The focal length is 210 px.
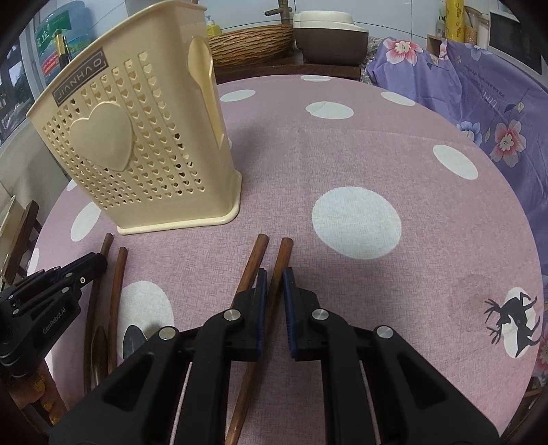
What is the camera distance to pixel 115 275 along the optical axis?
0.138 metres

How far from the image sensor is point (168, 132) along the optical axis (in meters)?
0.097

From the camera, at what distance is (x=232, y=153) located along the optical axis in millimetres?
223

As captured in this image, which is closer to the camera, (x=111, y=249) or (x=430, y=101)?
(x=111, y=249)

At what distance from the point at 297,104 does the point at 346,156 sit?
0.154 metres

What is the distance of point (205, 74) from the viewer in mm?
101

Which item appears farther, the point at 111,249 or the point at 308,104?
the point at 308,104

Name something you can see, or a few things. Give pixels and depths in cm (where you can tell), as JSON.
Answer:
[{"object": "wooden handle", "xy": [283, 257], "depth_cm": 13.7}, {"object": "wicker basket", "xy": [253, 45], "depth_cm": 50.2}, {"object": "rice cooker", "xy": [329, 34]}, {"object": "purple flowered cloth", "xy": [480, 103]}]

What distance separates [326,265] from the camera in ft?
0.435

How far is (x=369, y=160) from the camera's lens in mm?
192

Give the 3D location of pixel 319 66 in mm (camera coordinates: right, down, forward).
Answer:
(134, -467, 502)

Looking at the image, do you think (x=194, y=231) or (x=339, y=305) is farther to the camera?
(x=194, y=231)

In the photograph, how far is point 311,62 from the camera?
0.511 metres

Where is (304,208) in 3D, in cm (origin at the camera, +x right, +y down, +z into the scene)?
(2.4, -1.0, 16.3)

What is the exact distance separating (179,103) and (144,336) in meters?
0.132

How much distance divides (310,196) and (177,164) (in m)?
0.105

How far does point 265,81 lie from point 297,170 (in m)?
0.337

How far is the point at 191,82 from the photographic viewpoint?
83 millimetres
